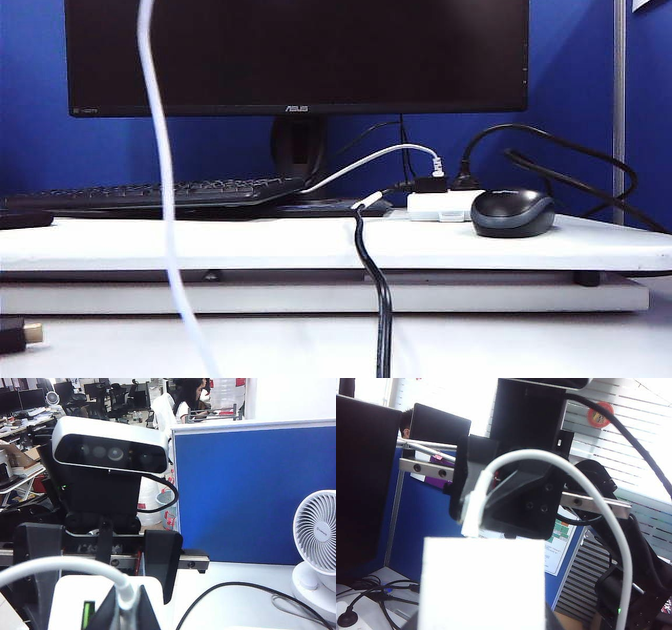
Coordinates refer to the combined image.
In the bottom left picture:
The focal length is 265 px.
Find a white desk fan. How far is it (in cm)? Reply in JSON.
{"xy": [316, 536], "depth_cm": 58.4}
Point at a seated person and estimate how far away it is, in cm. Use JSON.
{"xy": [192, 393], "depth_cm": 252.4}
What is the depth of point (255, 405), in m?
1.450
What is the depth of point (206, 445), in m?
0.661
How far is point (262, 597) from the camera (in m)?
0.661
